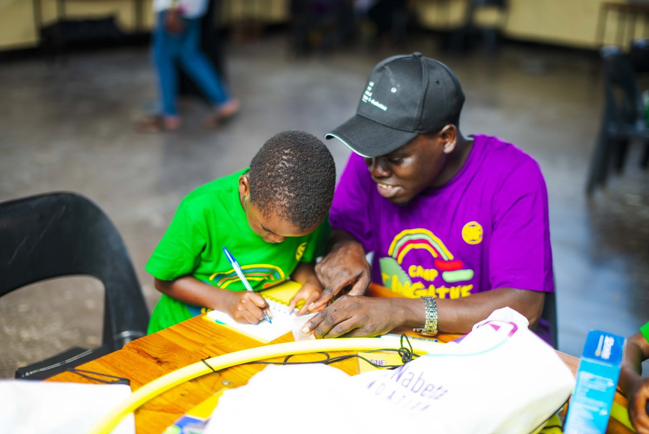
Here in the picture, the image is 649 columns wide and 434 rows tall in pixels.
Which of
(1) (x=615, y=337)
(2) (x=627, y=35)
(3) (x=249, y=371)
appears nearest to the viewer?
(1) (x=615, y=337)

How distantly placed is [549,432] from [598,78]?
861 cm

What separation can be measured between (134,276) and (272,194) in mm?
655

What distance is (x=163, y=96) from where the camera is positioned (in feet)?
18.8

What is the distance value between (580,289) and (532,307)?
205 cm

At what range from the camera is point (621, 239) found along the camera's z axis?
4.03 metres

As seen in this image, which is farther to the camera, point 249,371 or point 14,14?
point 14,14

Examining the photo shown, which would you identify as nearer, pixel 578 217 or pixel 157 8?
pixel 578 217

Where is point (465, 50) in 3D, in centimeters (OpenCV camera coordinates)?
(221, -261, 1005)

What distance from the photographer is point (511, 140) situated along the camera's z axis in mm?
5840

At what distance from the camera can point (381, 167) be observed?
1646mm

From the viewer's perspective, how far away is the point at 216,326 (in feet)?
4.70

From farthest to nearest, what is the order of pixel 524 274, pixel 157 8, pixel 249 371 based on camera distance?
1. pixel 157 8
2. pixel 524 274
3. pixel 249 371

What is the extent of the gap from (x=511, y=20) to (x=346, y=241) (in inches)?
385

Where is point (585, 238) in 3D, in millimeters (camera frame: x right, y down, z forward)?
(1633, 137, 4012)

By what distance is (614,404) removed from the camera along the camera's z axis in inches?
46.4

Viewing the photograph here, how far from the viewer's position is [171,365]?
1273 millimetres

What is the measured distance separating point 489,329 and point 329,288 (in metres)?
0.56

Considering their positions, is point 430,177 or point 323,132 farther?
point 323,132

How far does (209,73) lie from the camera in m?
5.67

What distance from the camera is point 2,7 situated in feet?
23.4

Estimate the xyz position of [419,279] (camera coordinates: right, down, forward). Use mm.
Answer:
(264, 174, 1782)

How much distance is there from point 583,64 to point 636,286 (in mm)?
6976
